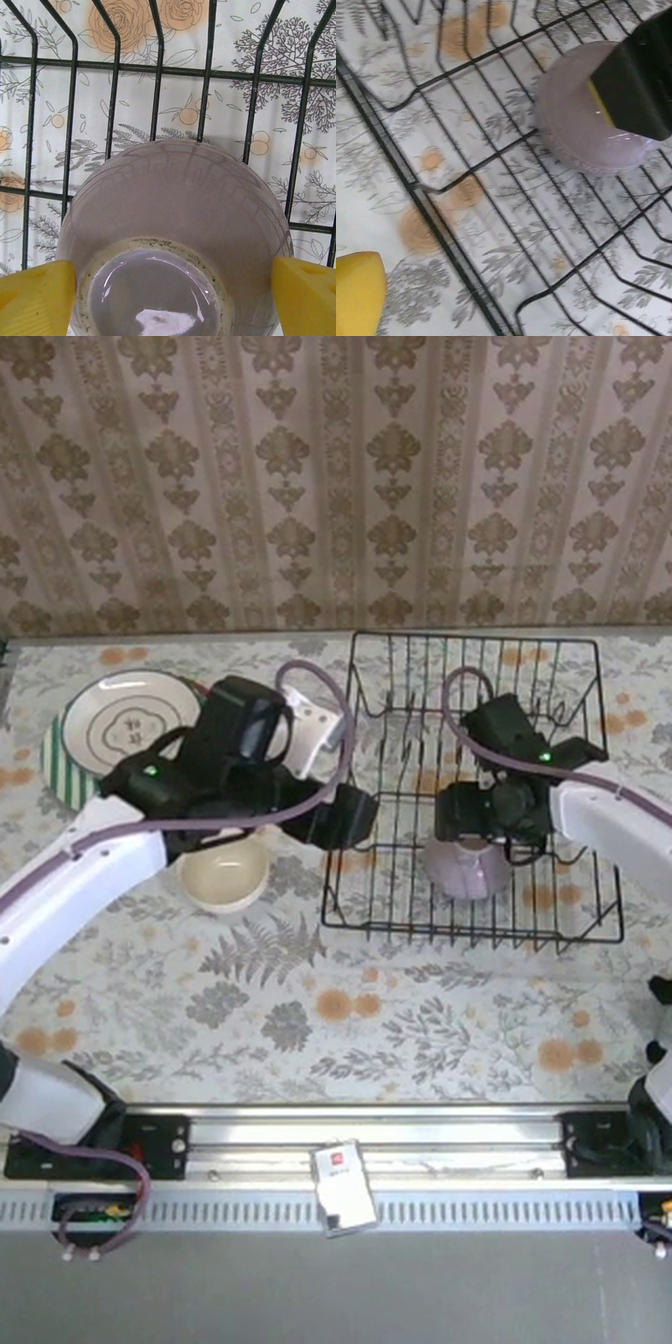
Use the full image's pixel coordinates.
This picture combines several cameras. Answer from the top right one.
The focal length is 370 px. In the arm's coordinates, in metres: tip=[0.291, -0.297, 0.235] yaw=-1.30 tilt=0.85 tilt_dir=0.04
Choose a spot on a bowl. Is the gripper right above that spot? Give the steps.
Bowl: pixel (566, 125)
Going straight down, the gripper lands at: (476, 272)
Gap right in the image ≈ 0.055 m
Gap up in the image ≈ 0.102 m
Image right, in the arm's axes = (cos(yaw), sin(yaw)) = (cos(-1.30), sin(-1.30)) = (0.267, -0.964)
Image up, in the arm's axes = (-sin(yaw), cos(yaw)) = (0.964, 0.267)
Move = gap right × image right + gap up × image up = 0.055 × (0.267, -0.964) + 0.102 × (0.964, 0.267) = (0.113, -0.026) m
Target = tip + move = (0.291, -0.297) + (0.113, -0.026) = (0.404, -0.323) m
Distance to move = √(0.113² + (-0.026)²) = 0.116 m
Lined up (within 0.02 m)? 0.116 ≥ 0.02, so no
